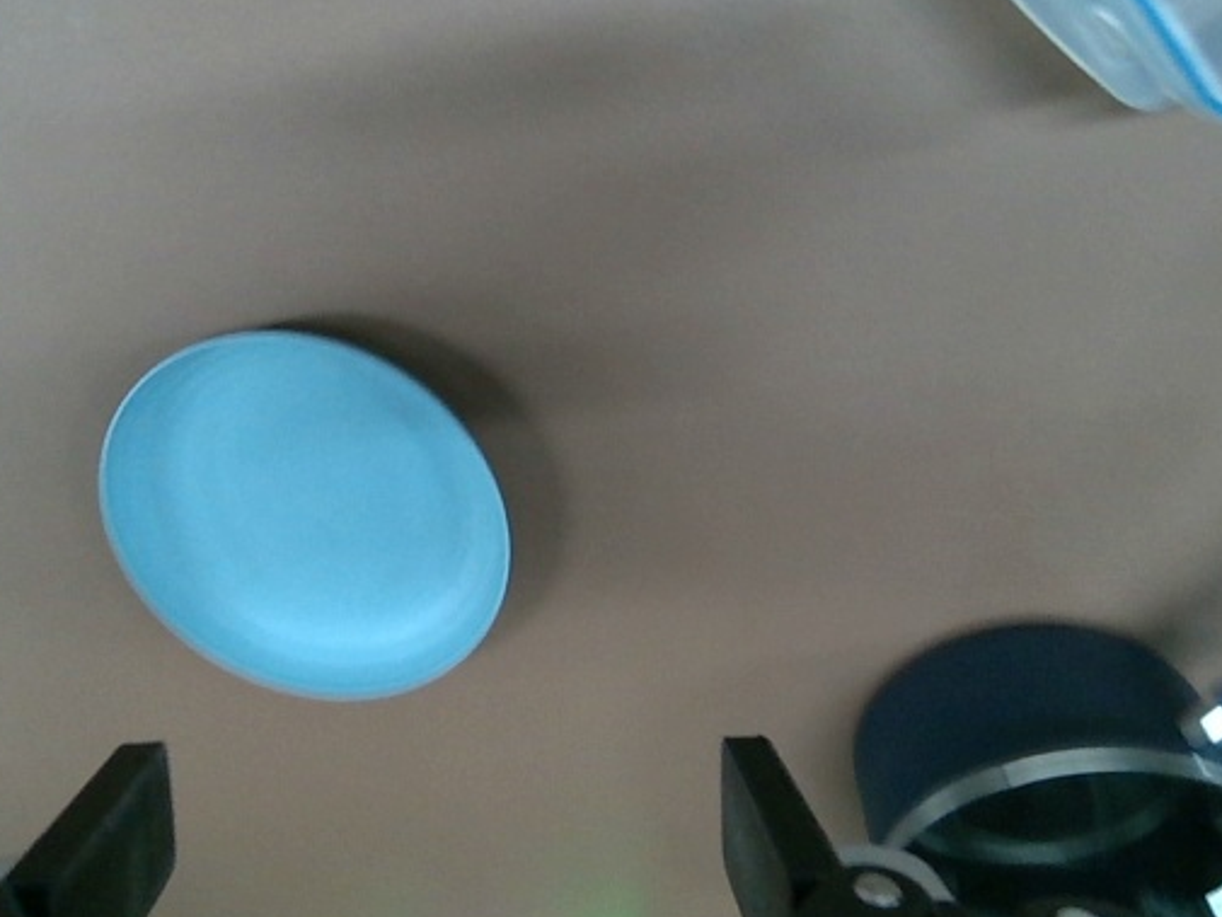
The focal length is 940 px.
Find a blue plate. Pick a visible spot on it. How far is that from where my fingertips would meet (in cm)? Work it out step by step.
Where the fingertips would meet: at (450, 751), depth ~ 16.4 cm
Blue plate: at (303, 514), depth ~ 46.1 cm
Ahead = object depth - fingertip depth = 46.1 - 16.4 = 29.7 cm
Right of the fingertips ~ -9.2 cm
Down from the fingertips ~ -0.9 cm
Total distance = sqrt(ahead**2 + right**2 + down**2) = sqrt(29.7**2 + (-9.2)**2 + (-0.9)**2) = 31.1 cm
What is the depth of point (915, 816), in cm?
38.0
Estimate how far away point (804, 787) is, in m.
0.492
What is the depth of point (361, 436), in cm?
43.6
